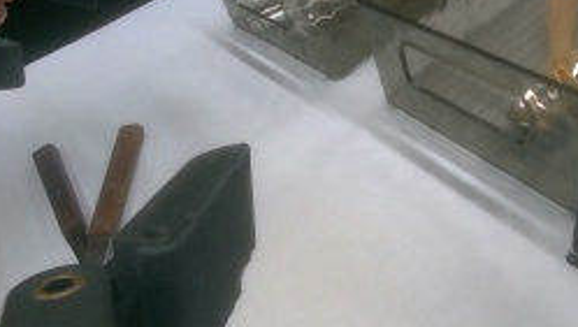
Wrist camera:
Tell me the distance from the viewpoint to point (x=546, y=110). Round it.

19 cm

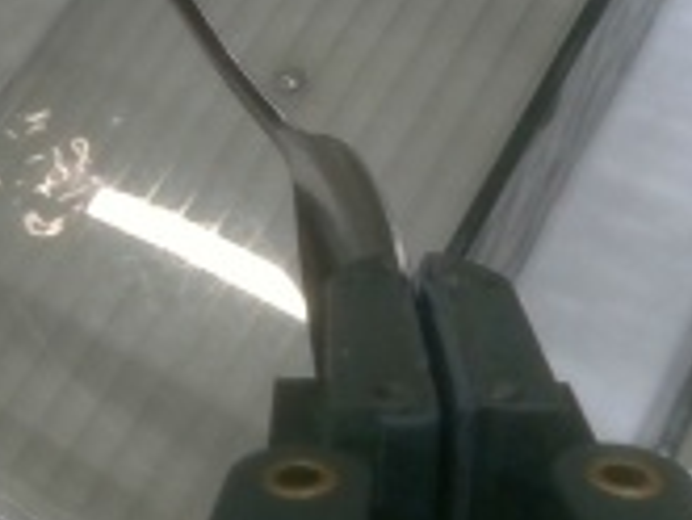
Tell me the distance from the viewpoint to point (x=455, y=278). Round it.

10 cm

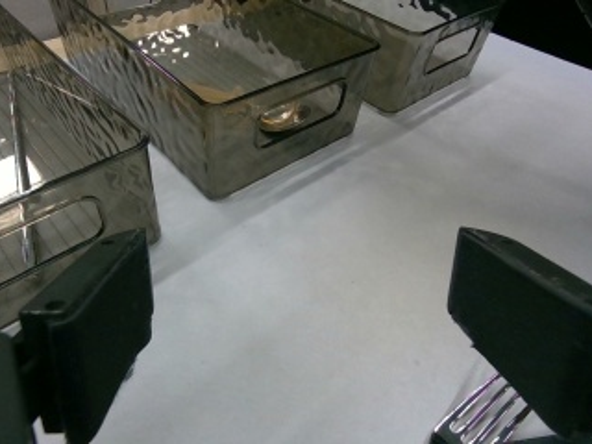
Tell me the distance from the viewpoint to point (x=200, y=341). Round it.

21 cm

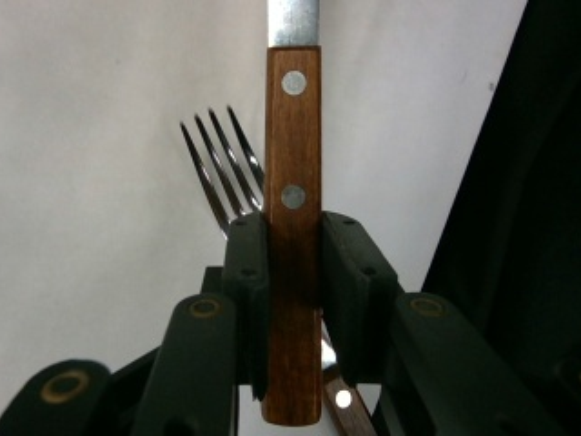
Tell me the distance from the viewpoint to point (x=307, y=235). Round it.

9 cm

